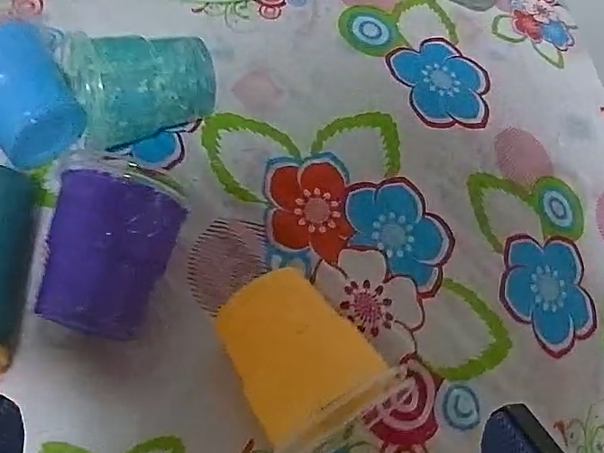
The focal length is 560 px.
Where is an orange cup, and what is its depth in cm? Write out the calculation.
Position in the image: (298, 356)
Opposite edges: (244, 398), (344, 318)
Size in pixels = √((344 − 244)² + (398 − 318)²) = 128 px
Physical size ≈ 5.8 cm
Distance from the camera = focal length × physical size / size in pixels = 560 × 5.8 / 128 = 25.4 cm
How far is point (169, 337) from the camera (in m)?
0.292
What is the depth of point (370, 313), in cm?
30.6
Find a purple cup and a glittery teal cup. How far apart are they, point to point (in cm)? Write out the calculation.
Purple cup: at (105, 253), depth ≈ 24.8 cm
Glittery teal cup: at (145, 86), depth ≈ 29.4 cm
Offset across the image ≈ 9.1 cm
Depth offset = 29.4 − 24.8 = 4.6 cm
Distance = √(offset across the image² + depth offset²) = √(9.1² + 4.6²) = 10.2 cm
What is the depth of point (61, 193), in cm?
25.9
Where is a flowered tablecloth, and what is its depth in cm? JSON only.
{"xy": [515, 117], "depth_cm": 38.4}
